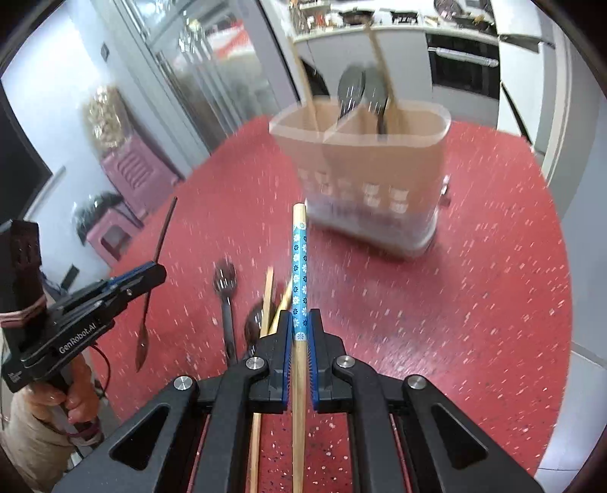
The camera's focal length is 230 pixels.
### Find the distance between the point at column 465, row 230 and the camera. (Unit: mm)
206

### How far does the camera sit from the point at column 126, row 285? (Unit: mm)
145

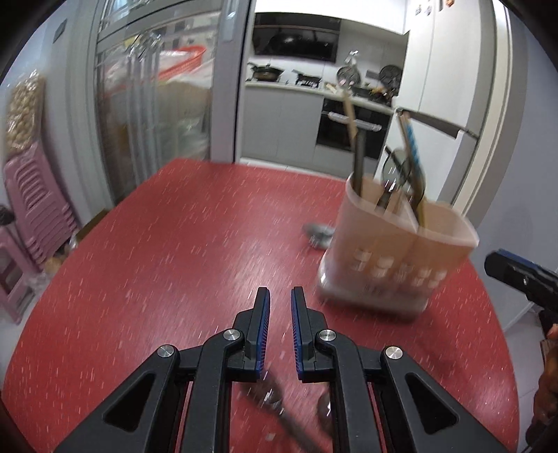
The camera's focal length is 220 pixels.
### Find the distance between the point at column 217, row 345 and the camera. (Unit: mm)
70

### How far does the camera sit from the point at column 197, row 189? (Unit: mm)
408

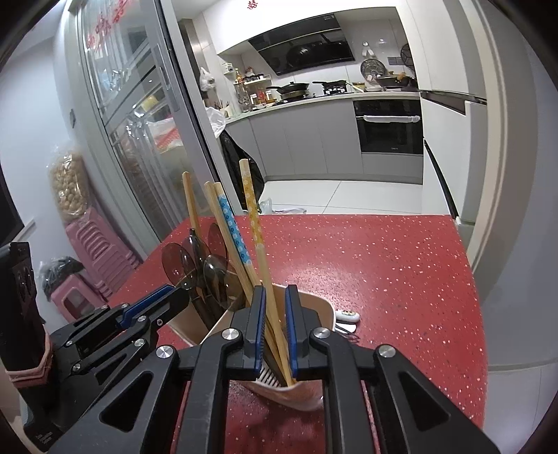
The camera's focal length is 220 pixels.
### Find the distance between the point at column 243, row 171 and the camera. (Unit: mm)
179

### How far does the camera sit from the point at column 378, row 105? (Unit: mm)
1239

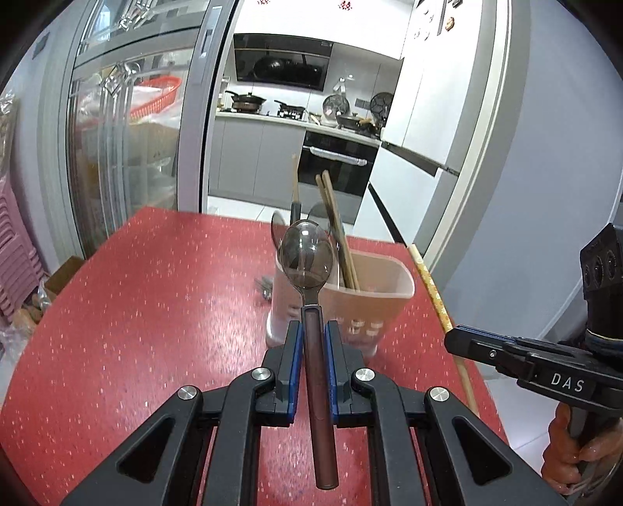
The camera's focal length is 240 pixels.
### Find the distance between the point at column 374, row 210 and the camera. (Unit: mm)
1165

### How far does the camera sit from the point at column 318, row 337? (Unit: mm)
117

